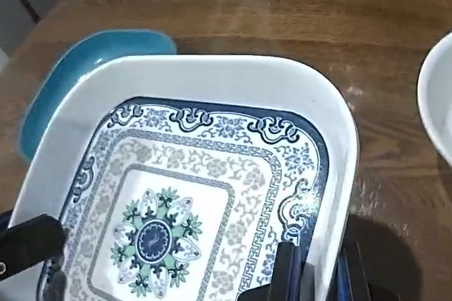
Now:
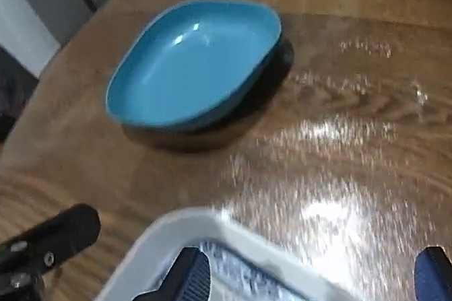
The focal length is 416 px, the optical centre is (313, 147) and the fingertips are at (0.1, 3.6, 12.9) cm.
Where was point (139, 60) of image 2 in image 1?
[50, 97]
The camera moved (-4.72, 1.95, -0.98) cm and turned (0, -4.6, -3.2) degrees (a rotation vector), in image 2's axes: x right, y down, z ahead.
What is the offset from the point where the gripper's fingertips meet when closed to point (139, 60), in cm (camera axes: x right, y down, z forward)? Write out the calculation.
Same point in image 1: (50, 97)
Lens distortion: too large to triangulate
Depth by eye ~ 32.5 cm
Right of the camera ~ -14.7 cm
Down from the camera ~ -7.4 cm
From the fingertips = (right, down, depth) - fingertips = (-14.7, -7.4, 32.5) - (0.1, 3.6, 12.9) = (-14.8, -11.0, 19.6) cm
Between the fingers? no
